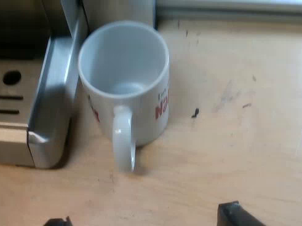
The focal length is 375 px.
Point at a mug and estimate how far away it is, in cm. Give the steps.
Pixel: (125, 61)
Opposite edges: (123, 21), (123, 170)
Size in pixels = 170 - 21 = 149 px
Physical size ~ 13.8 cm
Depth = focal length * physical size / size in pixels = 375 * 13.8 / 149 = 34.7 cm
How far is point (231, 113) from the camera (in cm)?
40.9
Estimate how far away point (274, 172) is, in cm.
37.8
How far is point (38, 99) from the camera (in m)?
0.369
